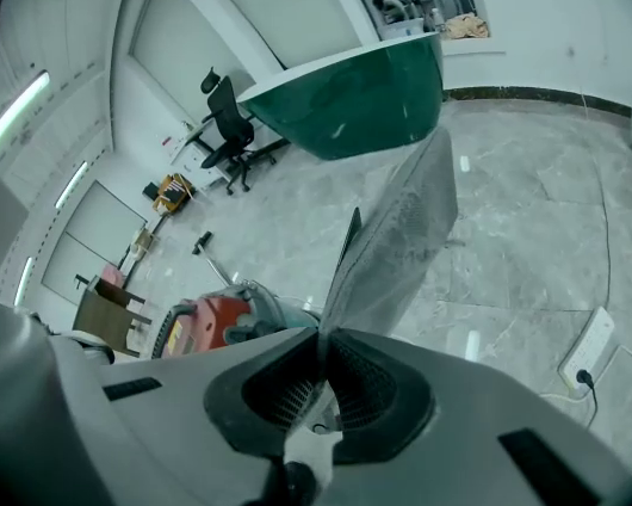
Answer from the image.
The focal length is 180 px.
Query: As seen in the photo, which lies farther from the camera: point (217, 252) or point (324, 133)?
A) point (324, 133)
B) point (217, 252)
Result: B
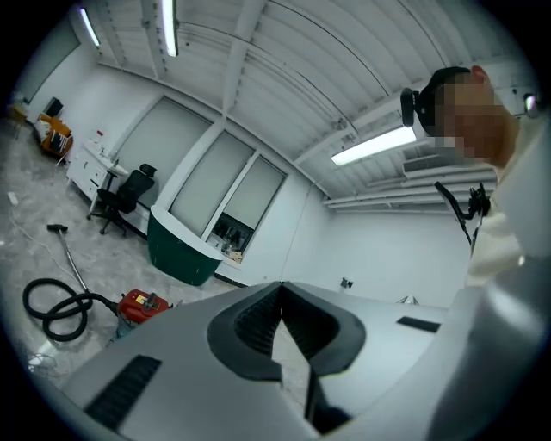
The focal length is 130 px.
Query: As seen in the photo, which lies farther from the camera: point (366, 163) or point (339, 215)?
A) point (366, 163)
B) point (339, 215)
Result: B
